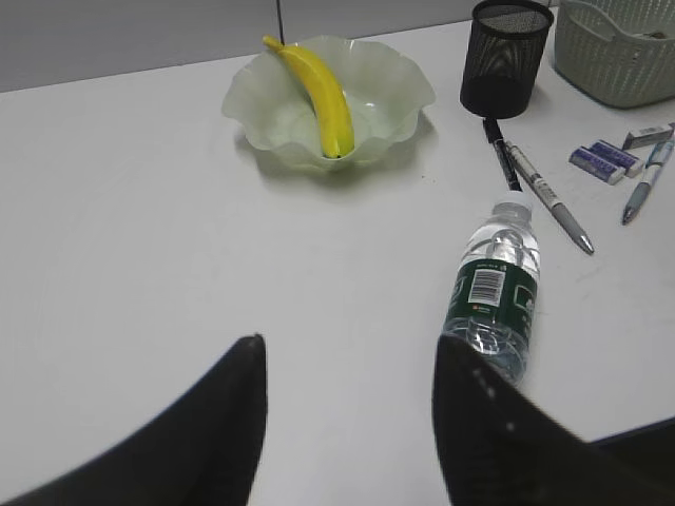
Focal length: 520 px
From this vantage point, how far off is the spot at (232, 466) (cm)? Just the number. 9.1
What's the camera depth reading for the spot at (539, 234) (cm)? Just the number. 46.4
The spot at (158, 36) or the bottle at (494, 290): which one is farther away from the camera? spot at (158, 36)
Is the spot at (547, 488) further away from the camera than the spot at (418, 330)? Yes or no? No
